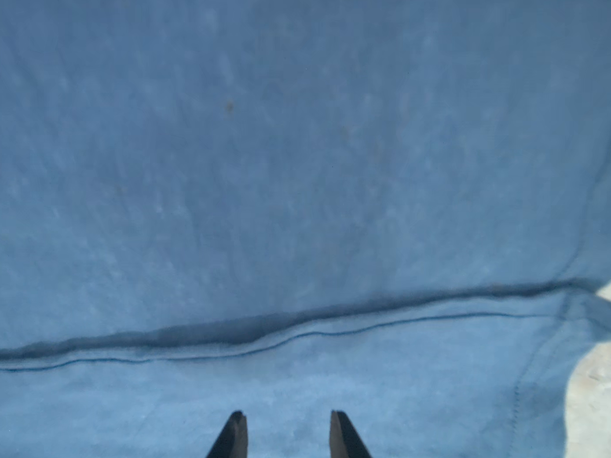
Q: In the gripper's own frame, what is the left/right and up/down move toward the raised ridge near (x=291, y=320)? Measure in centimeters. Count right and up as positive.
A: -0.2, 2.1
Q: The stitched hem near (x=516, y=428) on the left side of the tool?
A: no
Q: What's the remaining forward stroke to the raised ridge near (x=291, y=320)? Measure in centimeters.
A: 2.3
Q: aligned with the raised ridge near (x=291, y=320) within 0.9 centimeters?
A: no
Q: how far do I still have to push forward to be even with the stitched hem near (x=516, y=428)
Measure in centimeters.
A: 2.7
